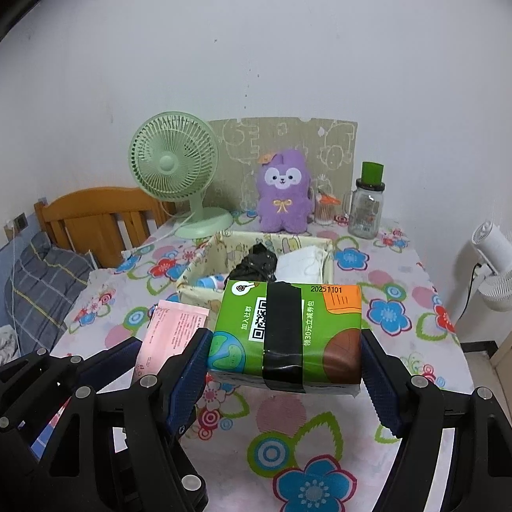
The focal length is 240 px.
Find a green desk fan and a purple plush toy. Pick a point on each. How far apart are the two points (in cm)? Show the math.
Green desk fan: at (173, 153), depth ~ 42.3 cm
Purple plush toy: at (284, 206), depth ~ 57.0 cm
Gap in the image plane ~ 24.8 cm
Depth gap = 57.0 - 42.3 = 14.7 cm
Straight-line distance = sqrt(gap in the image plane**2 + depth gap**2) = sqrt(24.8**2 + 14.7**2) = 28.8 cm
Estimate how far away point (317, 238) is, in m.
0.383
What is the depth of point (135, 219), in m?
0.749
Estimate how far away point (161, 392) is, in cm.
6.9
